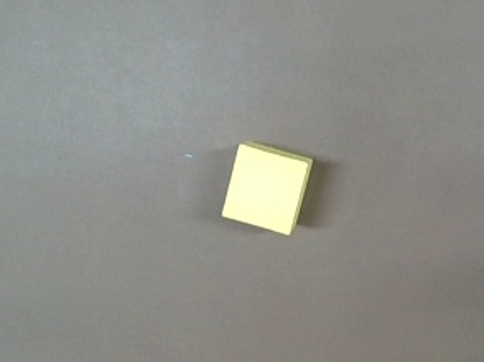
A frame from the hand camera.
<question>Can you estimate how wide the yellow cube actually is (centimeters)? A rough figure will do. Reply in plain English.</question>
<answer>My estimate is 6 cm.</answer>
